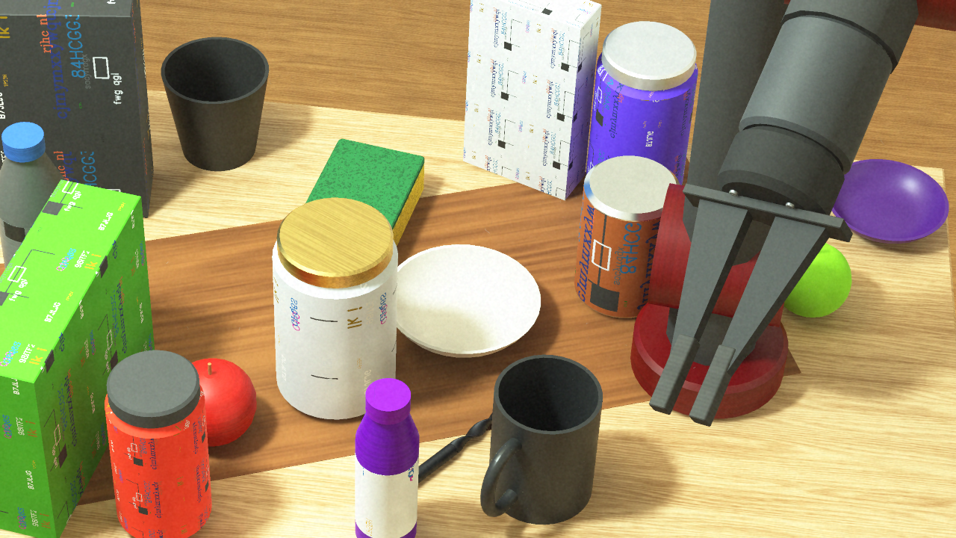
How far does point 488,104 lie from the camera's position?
5.778 feet

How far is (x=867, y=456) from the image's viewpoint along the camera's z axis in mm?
1595

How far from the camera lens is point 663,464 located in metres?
1.581

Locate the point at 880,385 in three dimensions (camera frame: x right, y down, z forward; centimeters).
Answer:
(30.6, 8.9, 164.8)

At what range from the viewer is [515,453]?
58.79 inches

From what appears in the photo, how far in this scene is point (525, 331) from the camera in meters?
1.633

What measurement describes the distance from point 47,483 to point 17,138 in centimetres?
26.2

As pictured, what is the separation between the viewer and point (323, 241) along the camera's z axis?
1519 mm

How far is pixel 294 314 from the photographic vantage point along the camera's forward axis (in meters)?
1.529

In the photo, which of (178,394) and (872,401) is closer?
(178,394)

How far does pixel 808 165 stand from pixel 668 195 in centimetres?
41.6

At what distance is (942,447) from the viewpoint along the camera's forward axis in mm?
1604

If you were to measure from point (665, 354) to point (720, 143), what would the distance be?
229 millimetres

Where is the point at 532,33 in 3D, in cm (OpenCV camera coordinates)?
(4.3, -18.4, 169.0)

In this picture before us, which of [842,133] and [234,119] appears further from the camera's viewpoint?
[234,119]

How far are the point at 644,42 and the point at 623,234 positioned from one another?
0.171 m

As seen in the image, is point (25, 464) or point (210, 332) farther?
point (210, 332)
